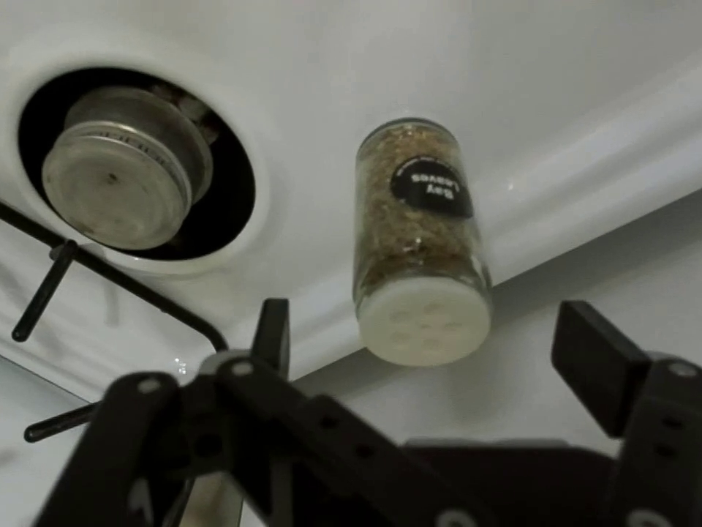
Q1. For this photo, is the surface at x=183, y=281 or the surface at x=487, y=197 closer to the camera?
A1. surface at x=487, y=197

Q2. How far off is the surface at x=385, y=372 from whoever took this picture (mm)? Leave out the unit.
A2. 328

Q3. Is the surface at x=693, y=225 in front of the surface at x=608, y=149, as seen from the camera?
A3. no

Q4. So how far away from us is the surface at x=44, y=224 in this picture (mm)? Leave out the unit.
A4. 247

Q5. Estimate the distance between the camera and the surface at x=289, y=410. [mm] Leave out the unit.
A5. 95

